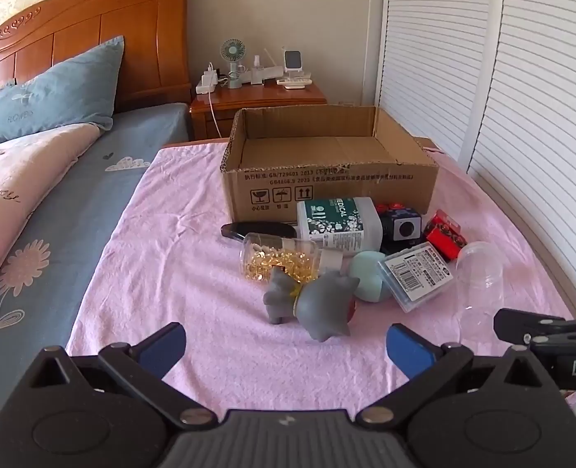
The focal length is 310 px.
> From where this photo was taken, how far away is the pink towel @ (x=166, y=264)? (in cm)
Close to 32.2 cm.
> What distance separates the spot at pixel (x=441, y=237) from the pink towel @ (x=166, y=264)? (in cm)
Just about 30.3 cm.
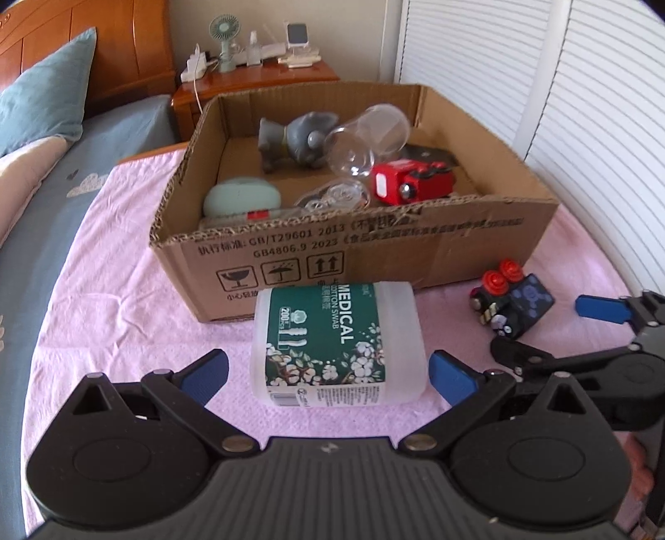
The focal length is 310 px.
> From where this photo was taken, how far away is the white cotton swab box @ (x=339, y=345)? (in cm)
Close to 14.3 cm.
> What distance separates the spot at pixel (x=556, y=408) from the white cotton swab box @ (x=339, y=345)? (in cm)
Just about 9.8 cm.
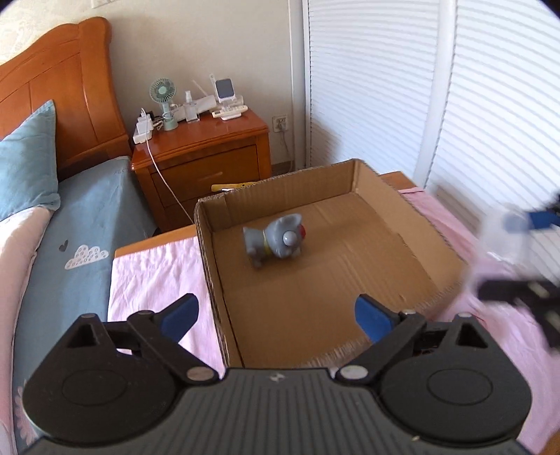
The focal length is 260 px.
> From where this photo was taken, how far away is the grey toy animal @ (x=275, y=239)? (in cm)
Close to 29.6 cm.
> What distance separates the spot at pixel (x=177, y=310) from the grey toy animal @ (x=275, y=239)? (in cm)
Just about 19.0 cm.
